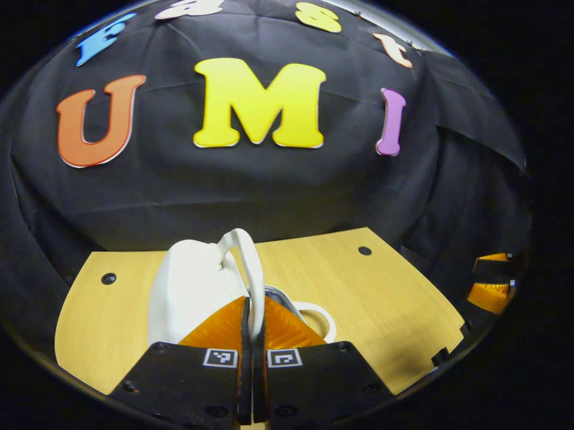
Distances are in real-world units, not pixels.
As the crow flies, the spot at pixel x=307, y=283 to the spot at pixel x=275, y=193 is 30 centimetres.
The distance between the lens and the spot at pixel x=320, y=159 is 53 centimetres.
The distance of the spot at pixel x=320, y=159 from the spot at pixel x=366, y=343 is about 56 centimetres.
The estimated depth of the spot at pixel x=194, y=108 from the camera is 35 centimetres.
